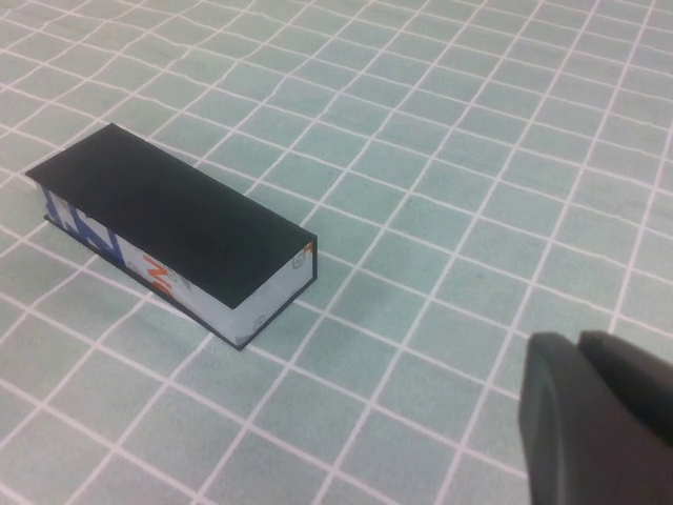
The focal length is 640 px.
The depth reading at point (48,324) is 36.2 centimeters.
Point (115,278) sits 38.7 centimeters from the camera.
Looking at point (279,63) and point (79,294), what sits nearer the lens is point (79,294).
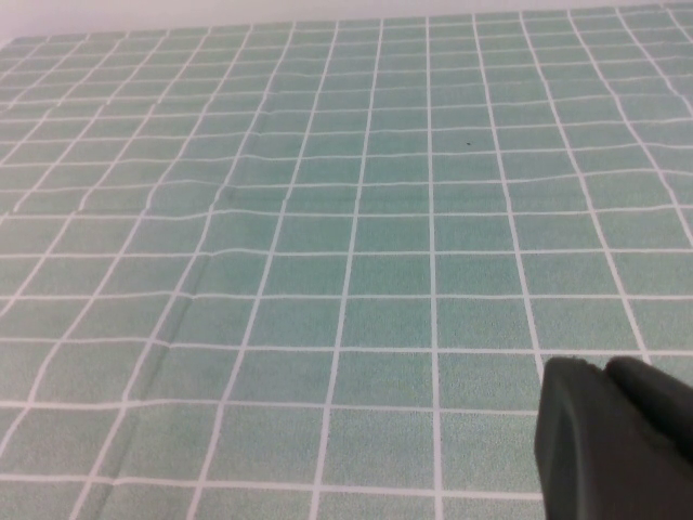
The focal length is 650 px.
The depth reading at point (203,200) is 41.8 centimeters.
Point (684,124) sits 42.0 centimeters from the camera.
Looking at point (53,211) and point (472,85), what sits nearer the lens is point (53,211).
